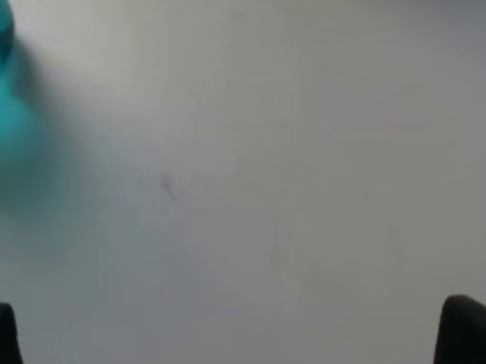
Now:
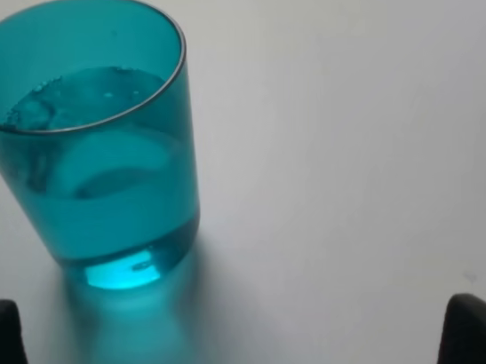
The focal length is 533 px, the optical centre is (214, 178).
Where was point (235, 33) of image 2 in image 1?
out of view
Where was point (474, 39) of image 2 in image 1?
out of view
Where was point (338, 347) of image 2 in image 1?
[160, 85]
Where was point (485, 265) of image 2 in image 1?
[258, 5]
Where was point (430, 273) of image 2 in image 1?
[219, 20]
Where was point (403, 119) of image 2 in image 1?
out of view
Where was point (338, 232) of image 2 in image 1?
[145, 9]
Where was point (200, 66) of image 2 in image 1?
out of view
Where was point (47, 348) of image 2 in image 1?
out of view
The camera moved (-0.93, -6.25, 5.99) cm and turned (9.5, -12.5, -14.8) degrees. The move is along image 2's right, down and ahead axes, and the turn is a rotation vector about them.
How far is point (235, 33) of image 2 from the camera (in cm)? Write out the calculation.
In image 1: out of view, so can't triangulate
Depth by eye ≈ 33.1 cm
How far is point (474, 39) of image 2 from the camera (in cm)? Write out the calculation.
In image 1: out of view, so can't triangulate
Depth by eye ≈ 31.3 cm
